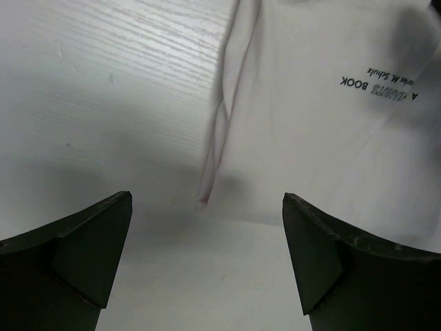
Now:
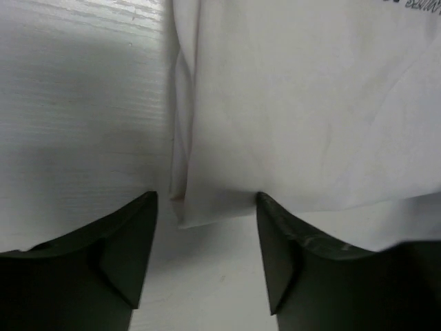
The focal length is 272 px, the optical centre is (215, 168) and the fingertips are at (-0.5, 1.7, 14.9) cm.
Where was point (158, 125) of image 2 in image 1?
[198, 153]
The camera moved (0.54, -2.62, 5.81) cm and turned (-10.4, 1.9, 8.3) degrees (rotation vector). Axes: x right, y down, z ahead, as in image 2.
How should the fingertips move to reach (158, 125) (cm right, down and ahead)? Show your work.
Same point in image 1: (198, 153)
Lens distortion: small
Without the rotation = (198, 153) rotated by (10.4, -1.9, -8.3) degrees = (183, 106)
Parallax in x = 183 - 158 = 25 px
Pixels from centre = 183 - 215 = -32 px
Depth = (focal length * move right - pixels from centre * move ahead) / parallax = (272 * 0.54 - (-32) * 5.81) / 25 = (146.88 - (-185.92)) / 25 = 332.8 / 25 = 13.3 cm
Right of the camera = (x - centre x) * depth / focal length = (158 - 215) * 13.3 / 272 = -2.8 cm
Down from the camera = (y - centre y) * depth / focal length = (125 - 168) * 13.3 / 272 = -2.1 cm
Offset = (right, down, depth) - fingertips = (-2.8, -2.1, 13.3) - (-0.5, 1.7, 14.9) = (-2.3, -3.8, -1.6) cm
Between the fingers? no
